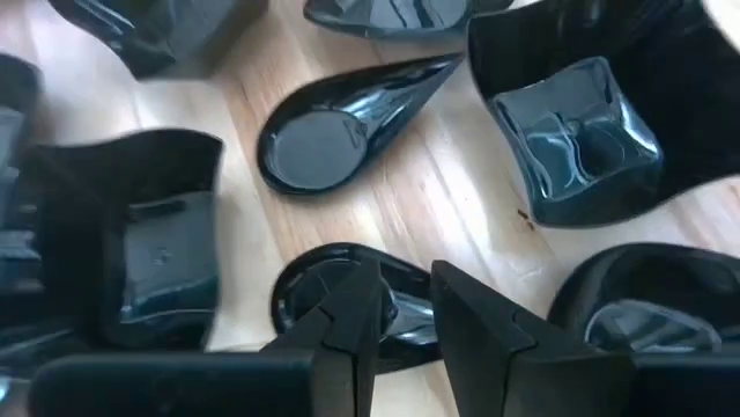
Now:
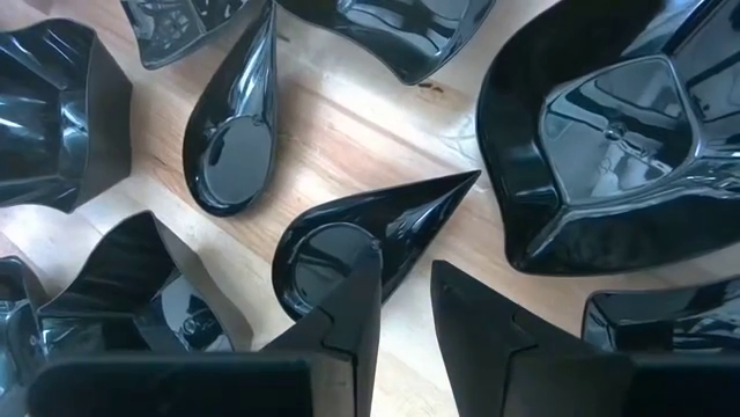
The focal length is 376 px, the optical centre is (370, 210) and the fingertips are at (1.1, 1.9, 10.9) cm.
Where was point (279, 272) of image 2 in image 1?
[289, 276]
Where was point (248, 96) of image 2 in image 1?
[374, 107]
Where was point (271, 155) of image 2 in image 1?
[354, 169]
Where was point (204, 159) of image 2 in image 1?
[291, 124]
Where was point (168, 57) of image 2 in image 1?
[325, 16]
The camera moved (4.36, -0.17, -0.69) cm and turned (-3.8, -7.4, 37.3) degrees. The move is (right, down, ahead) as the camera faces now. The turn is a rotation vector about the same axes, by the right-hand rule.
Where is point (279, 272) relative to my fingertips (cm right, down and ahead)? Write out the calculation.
In image 1: (289, 276)
Lens distortion: small
Corrected for the turn = (289, 276) rotated by (3.8, 7.4, -37.3) degrees = (383, 271)
Shift in x = 383 - 279 = 104 px
Pixels from centre = 383 - 370 = 13 px
Depth = (focal length * move right - pixels from centre * move ahead) / shift = (376 * 4.36 - 13 * (-0.69)) / 104 = (1639.36 - (-8.97)) / 104 = 1648.33 / 104 = 15.8 cm
Right of the camera = (x - centre x) * depth / focal length = (279 - 370) * 15.8 / 376 = -3.8 cm
Down from the camera = (y - centre y) * depth / focal length = (272 - 210) * 15.8 / 376 = 2.6 cm
Offset = (right, down, depth) - fingertips = (-3.8, 2.6, 15.8) - (1.1, 1.9, 10.9) = (-4.9, 0.7, 4.9) cm
Would the fingertips close on that exact spot? no
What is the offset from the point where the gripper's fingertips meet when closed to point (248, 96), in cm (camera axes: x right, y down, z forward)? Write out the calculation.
In image 1: (374, 107)
Lens distortion: small
Corrected for the turn = (374, 107) rotated by (3.8, 7.4, -37.3) degrees = (347, 85)
Shift in x = 347 - 248 = 99 px
Pixels from centre = 347 - 370 = -23 px
Depth = (focal length * move right - pixels from centre * move ahead) / shift = (376 * 4.36 - (-23) * (-0.69)) / 99 = (1639.36 - 15.87) / 99 = 1623.49 / 99 = 16.4 cm
Right of the camera = (x - centre x) * depth / focal length = (248 - 370) * 16.4 / 376 = -5.3 cm
Down from the camera = (y - centre y) * depth / focal length = (96 - 210) * 16.4 / 376 = -5.0 cm
Offset = (right, down, depth) - fingertips = (-5.3, -5.0, 16.4) - (1.1, 1.9, 10.9) = (-6.4, -6.9, 5.5) cm
Would the fingertips close on that exact spot? no
